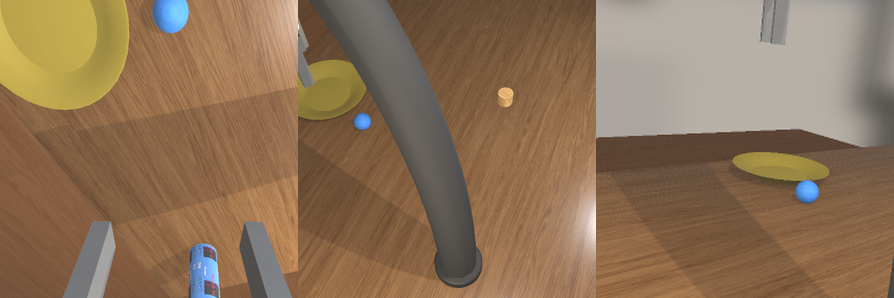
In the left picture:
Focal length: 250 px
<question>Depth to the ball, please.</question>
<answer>263 mm.</answer>
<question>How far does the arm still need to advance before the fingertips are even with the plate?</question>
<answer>266 mm.</answer>
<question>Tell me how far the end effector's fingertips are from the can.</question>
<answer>328 mm.</answer>
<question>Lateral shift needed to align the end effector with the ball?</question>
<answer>Left by 8 mm.</answer>
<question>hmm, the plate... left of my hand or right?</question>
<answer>Left.</answer>
